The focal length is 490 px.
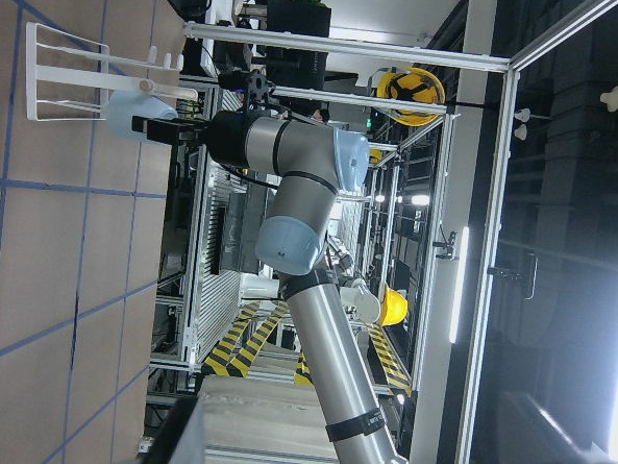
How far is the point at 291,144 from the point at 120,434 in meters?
0.943

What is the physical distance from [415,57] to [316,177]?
0.912 metres

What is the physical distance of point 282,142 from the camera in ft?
2.001

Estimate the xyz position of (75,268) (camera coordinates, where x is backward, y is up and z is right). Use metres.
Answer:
(-0.876, -0.065, -0.416)

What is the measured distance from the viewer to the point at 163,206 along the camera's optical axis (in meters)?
1.332

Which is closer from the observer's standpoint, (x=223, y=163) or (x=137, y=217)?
(x=223, y=163)

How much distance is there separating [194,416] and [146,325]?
4.104 feet

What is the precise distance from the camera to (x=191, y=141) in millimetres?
669

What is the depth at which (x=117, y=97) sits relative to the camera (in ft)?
2.385

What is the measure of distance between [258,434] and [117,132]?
5.814 feet

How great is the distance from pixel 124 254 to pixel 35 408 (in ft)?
1.276

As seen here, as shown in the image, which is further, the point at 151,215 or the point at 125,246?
the point at 151,215

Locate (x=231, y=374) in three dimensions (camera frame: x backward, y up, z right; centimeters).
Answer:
(-219.5, -64.0, -34.5)

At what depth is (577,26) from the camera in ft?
3.118

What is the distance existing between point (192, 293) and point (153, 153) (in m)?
0.807

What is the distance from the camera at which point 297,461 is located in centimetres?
147.2

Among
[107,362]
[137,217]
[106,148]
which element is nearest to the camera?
[106,148]

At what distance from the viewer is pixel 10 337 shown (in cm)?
70.3

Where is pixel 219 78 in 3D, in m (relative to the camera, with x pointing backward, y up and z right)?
(-0.664, 0.209, -0.122)

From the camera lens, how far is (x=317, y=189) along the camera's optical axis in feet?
1.904

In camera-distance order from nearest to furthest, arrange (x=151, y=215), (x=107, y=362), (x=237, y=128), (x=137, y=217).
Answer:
(x=237, y=128) < (x=107, y=362) < (x=137, y=217) < (x=151, y=215)

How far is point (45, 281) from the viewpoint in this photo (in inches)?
30.82

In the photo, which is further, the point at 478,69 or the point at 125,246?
the point at 478,69
